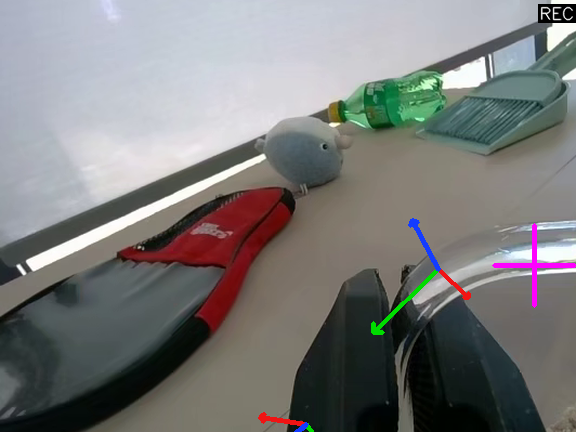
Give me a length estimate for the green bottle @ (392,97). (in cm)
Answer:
14.2
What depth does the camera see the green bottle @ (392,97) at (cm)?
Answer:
54.8
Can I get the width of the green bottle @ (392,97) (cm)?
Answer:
6.0
